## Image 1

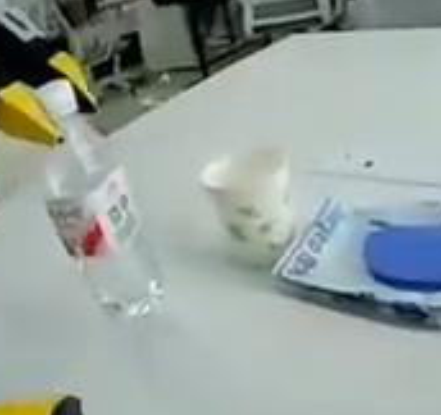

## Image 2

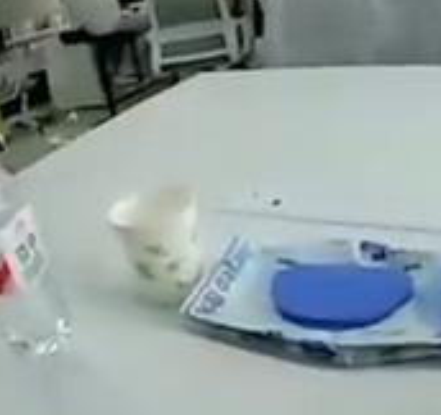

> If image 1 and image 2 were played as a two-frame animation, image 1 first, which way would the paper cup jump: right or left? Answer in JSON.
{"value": "left"}
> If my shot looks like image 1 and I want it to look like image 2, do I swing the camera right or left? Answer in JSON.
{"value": "right"}
